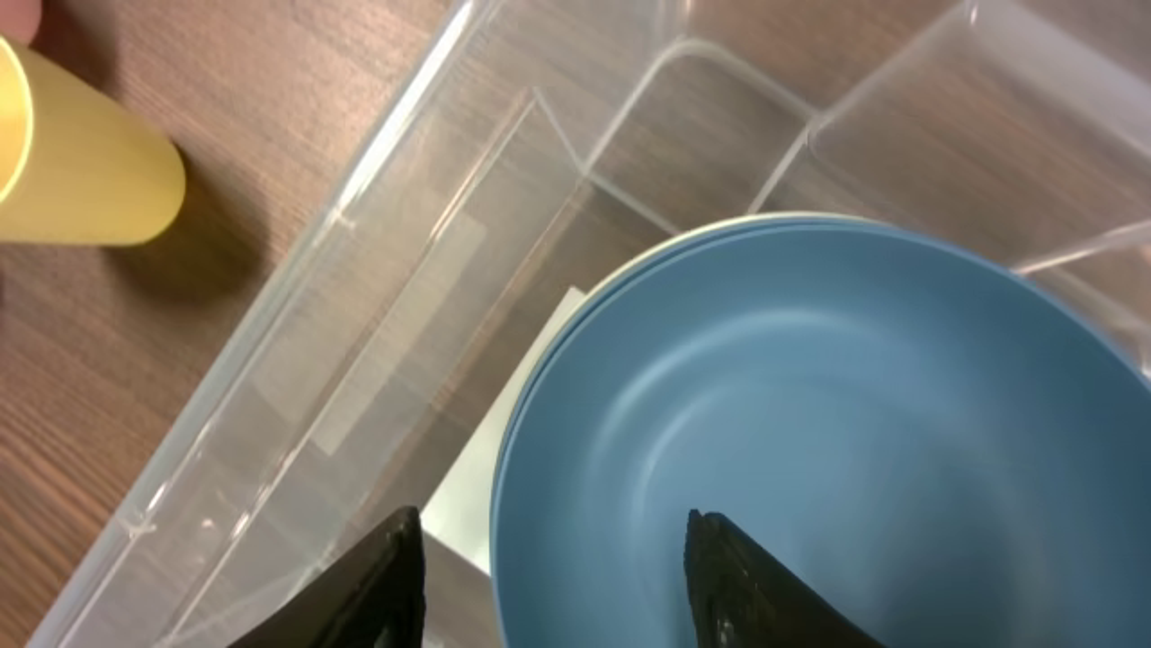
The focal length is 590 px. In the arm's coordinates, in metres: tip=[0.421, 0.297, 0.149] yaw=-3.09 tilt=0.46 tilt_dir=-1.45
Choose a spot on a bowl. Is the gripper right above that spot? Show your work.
Bowl: pixel (828, 413)
Going straight down, the gripper lands at: (581, 433)
Offset right in the image ≈ 0.092 m
Offset up in the image ≈ 0.006 m
Image right, in the arm's axes = (cos(yaw), sin(yaw)) = (cos(-3.09), sin(-3.09)) = (-0.999, -0.052)
Image up, in the arm's axes = (-sin(yaw), cos(yaw)) = (0.052, -0.999)
Move = offset right * image right + offset up * image up = 0.092 * (-0.999, -0.052) + 0.006 * (0.052, -0.999) = (-0.092, -0.011) m
New position = tip + move = (0.421, 0.297) + (-0.092, -0.011) = (0.329, 0.286) m
Distance to move = sqrt((-0.092)^2 + (-0.011)^2) = 0.093 m
Lined up (within 0.02 m)? 0.093 >= 0.02, so no
